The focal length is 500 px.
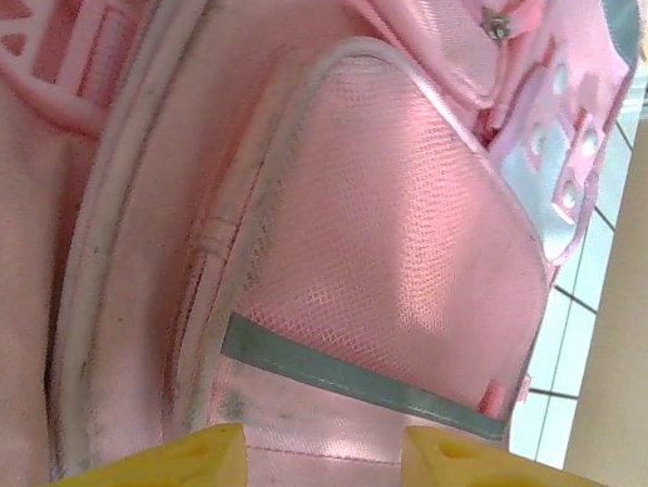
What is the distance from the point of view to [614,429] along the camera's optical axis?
57.5 cm

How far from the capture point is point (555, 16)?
23.7 centimetres

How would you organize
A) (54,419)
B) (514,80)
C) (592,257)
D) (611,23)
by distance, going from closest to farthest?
(54,419)
(514,80)
(611,23)
(592,257)

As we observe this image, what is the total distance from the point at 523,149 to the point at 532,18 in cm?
5.5

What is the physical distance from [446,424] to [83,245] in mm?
144

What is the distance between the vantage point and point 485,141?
0.21 metres

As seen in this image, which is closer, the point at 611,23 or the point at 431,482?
the point at 431,482

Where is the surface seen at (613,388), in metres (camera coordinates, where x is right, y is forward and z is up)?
(0.348, 0.588, -0.174)

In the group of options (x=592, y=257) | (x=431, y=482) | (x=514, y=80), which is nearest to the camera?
(x=431, y=482)

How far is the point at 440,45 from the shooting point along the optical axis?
6.62 inches

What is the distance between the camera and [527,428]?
46.1cm

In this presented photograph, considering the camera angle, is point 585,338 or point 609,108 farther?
point 585,338

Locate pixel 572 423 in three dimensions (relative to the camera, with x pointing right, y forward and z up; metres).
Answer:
(0.307, 0.604, -0.222)

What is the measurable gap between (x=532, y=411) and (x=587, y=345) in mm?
146

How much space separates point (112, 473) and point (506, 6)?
0.21m

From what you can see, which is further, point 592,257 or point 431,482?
point 592,257

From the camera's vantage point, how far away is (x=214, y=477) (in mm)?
69

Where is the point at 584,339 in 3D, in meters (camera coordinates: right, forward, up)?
(0.292, 0.553, -0.108)

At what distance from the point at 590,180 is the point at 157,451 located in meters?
0.29

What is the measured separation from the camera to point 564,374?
519mm

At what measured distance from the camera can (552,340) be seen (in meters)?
0.48

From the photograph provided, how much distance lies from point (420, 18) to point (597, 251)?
485mm

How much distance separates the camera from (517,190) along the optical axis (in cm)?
23.2
